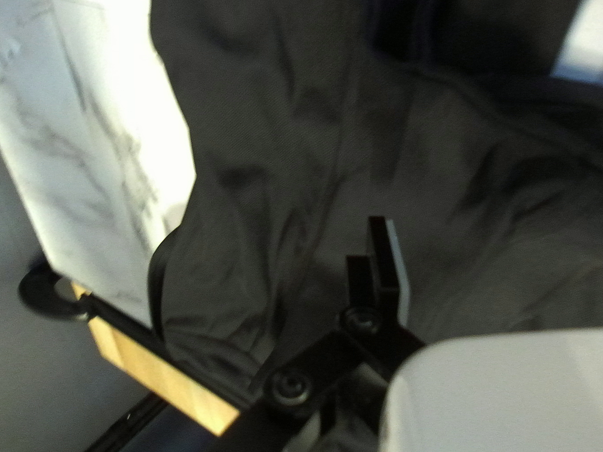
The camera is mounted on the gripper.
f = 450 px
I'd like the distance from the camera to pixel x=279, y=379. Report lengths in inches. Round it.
4 inches
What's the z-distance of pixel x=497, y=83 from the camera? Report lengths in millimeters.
154 millimeters
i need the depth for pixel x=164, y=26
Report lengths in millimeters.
221 millimeters
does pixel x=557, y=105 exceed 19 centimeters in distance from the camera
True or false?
false
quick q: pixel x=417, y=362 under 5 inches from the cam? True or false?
true
